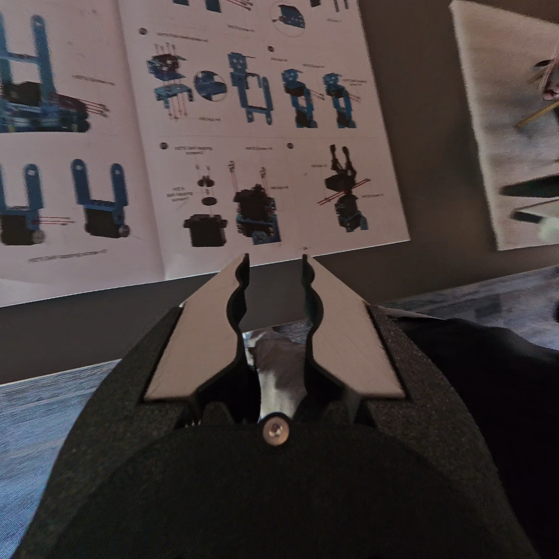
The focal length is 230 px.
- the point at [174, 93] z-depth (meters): 0.170
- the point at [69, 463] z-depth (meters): 0.050
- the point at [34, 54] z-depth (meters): 0.147
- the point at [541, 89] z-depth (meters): 0.269
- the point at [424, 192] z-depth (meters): 0.227
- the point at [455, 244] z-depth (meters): 0.230
